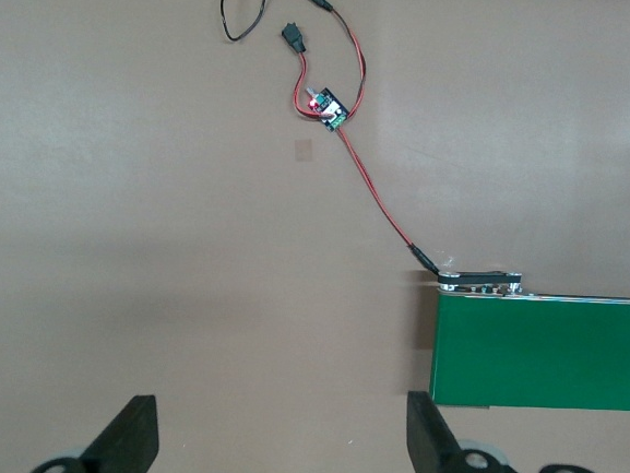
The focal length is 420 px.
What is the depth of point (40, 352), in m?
0.611
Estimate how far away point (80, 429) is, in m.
0.629
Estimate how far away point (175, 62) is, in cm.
56.3
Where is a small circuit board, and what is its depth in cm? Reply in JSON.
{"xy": [323, 102], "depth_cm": 56.3}
